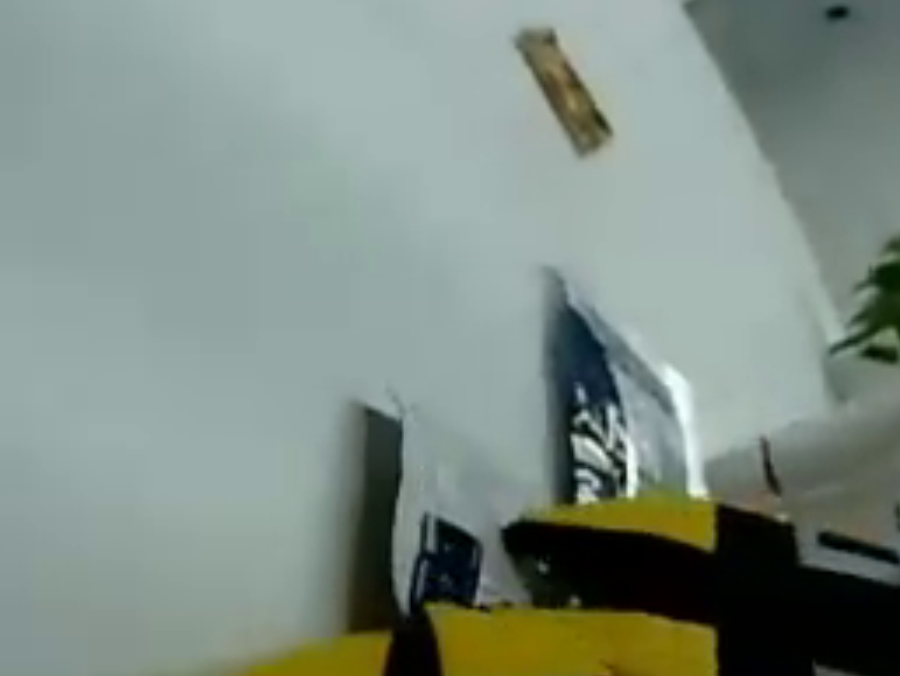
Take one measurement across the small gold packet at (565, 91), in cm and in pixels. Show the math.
Physical span ≈ 6.2 cm
Opposite edges: (528, 30), (599, 147)
Apparent span = √((599 - 528)² + (147 - 30)²) = 137 px
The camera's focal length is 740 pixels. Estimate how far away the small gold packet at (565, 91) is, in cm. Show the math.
Distance from the camera = focal length · physical span / apparent span = 740 · 6.2 / 137 = 33.5 cm
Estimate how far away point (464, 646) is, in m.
0.09
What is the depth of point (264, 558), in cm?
11.1
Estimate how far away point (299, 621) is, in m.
0.11
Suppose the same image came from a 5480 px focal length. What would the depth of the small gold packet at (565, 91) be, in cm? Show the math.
Distance from the camera = focal length · physical span / apparent span = 5480 · 6.2 / 137 = 248.0 cm
